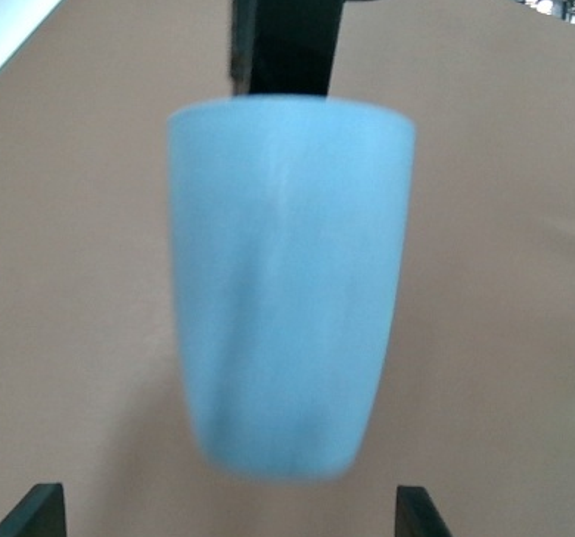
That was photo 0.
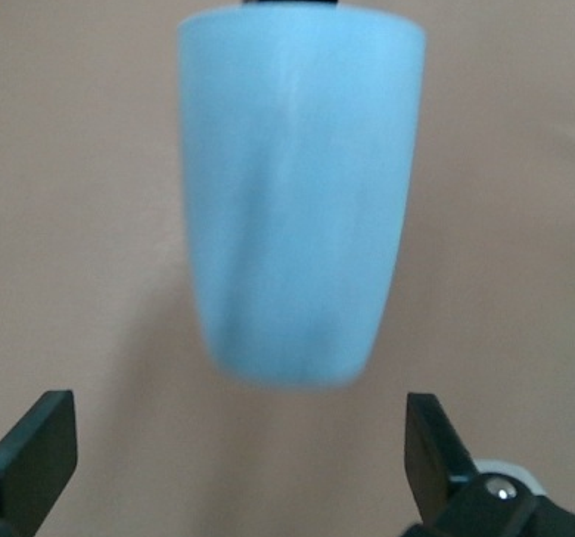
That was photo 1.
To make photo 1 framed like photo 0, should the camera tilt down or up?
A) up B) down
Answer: A) up
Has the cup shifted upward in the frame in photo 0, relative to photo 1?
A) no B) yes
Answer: A) no
